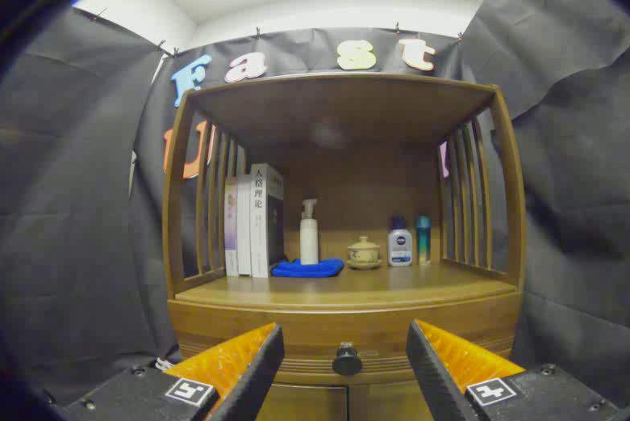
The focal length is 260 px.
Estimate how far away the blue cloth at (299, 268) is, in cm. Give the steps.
True span ~ 14.3 cm
Endpoints: (273, 268), (341, 268)
Span in the image = 341 - 273 = 68 px
Depth = focal length * true span / span in the image = 260 * 14.3 / 68 = 54.7 cm
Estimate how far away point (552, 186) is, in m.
0.68
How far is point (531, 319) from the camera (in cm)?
71.5
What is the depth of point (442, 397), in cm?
7.4
